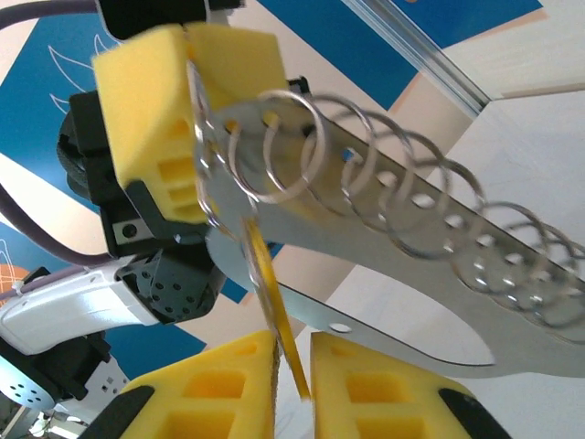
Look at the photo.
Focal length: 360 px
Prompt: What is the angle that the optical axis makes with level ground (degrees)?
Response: 13 deg

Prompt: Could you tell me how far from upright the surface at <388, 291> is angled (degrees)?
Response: 90 deg

